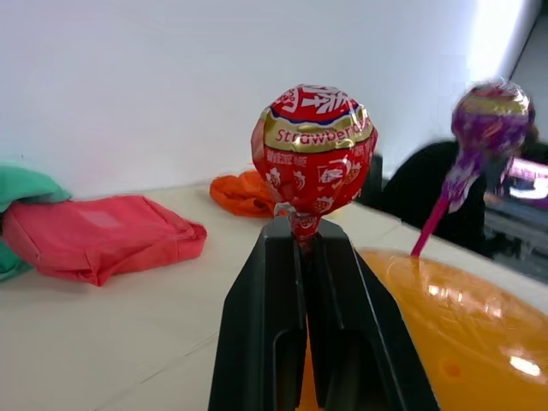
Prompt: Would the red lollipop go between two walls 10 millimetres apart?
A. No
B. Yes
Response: A

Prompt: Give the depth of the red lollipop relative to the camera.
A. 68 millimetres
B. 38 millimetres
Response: A

